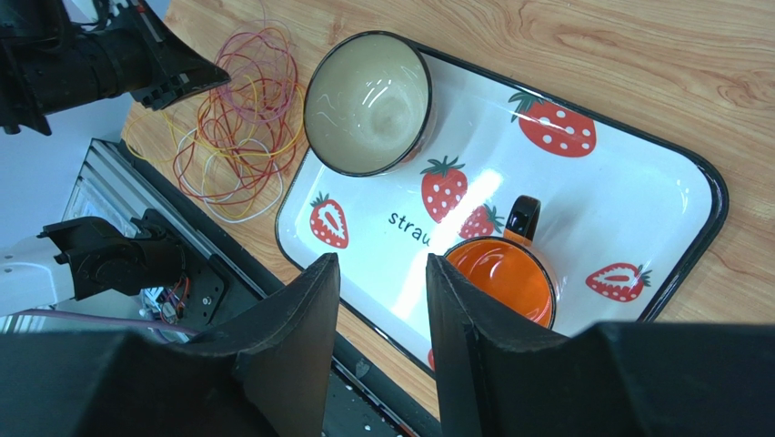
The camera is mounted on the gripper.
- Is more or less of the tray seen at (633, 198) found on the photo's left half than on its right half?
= less
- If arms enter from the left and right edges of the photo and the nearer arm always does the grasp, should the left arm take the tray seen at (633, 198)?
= no
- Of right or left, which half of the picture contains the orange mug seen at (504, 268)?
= right
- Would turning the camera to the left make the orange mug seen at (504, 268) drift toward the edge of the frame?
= yes
